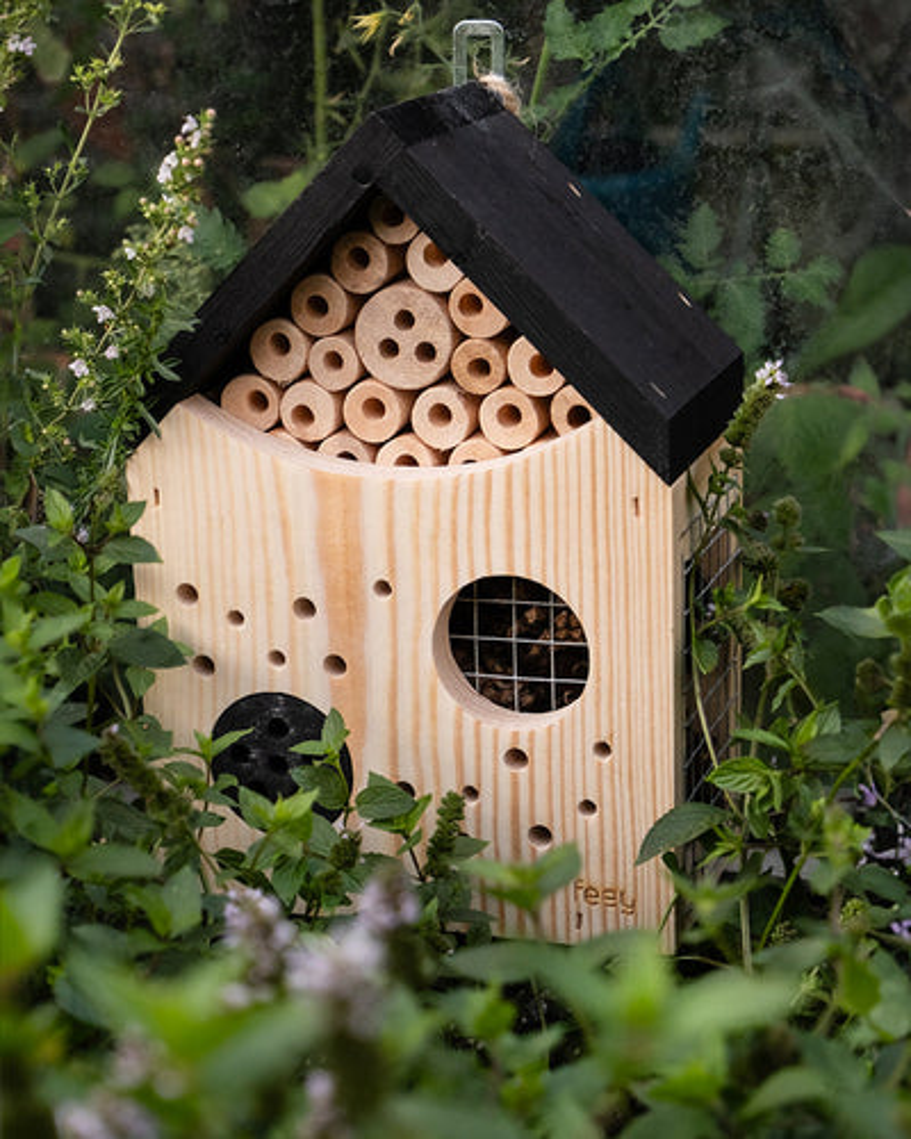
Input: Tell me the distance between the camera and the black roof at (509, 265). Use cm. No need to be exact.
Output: 83 centimeters
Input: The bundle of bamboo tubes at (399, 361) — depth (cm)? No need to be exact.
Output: 87 centimeters
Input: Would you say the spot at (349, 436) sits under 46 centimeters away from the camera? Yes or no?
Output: no
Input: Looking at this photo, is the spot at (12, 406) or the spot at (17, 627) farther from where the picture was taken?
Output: the spot at (12, 406)
